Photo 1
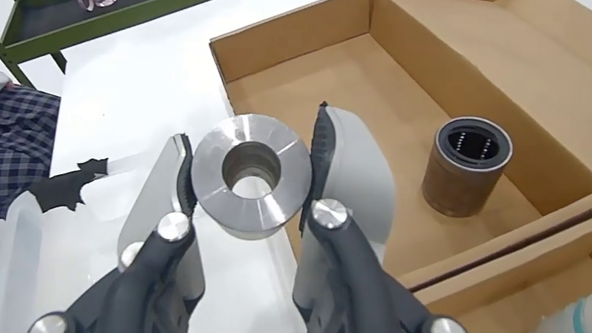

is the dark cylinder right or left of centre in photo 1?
right
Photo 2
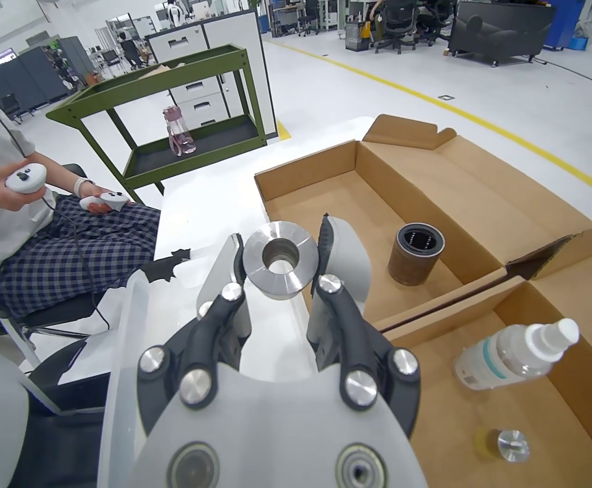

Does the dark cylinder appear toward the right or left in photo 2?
right
